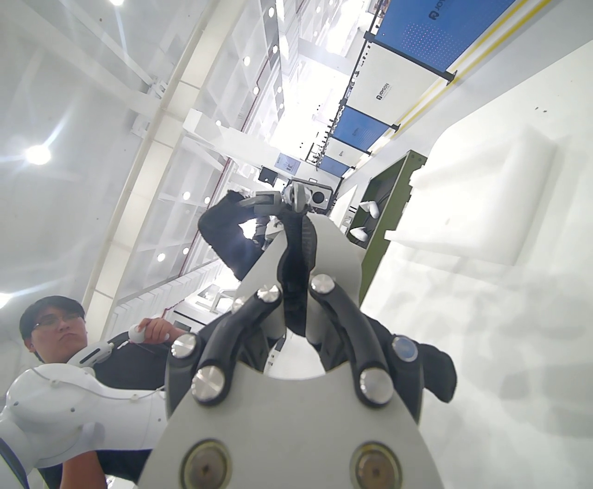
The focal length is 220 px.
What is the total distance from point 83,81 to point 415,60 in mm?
4527

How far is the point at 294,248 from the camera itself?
123 millimetres

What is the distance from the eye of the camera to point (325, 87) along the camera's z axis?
646.1 cm

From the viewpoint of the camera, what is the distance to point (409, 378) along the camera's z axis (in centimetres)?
6.1

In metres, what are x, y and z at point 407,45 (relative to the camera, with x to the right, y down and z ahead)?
(1.265, -2.149, 2.360)

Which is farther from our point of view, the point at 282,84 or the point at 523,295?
the point at 282,84

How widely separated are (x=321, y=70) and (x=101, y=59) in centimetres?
550.6

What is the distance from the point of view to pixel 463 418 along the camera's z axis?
217 millimetres

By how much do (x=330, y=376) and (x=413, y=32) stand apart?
3.300 meters

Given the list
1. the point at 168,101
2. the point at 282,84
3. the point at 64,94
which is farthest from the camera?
the point at 282,84

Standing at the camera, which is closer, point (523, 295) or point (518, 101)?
point (523, 295)

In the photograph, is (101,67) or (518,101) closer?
(518,101)

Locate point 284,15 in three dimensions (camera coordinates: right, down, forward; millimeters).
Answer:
(-286, -5719, 5427)

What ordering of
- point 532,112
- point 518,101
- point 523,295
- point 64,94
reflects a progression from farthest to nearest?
point 64,94 → point 518,101 → point 532,112 → point 523,295

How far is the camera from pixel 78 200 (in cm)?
350.6

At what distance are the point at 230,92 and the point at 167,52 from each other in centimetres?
166.1

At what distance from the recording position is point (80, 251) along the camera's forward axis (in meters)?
3.812

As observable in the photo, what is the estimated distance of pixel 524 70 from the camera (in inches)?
56.14

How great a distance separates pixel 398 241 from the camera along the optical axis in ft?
1.470

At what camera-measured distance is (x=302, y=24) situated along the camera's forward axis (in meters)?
6.079

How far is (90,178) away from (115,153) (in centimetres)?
61.4

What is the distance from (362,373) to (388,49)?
3484 millimetres

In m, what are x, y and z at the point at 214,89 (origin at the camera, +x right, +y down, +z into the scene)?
(-1.825, -3.290, 4.838)
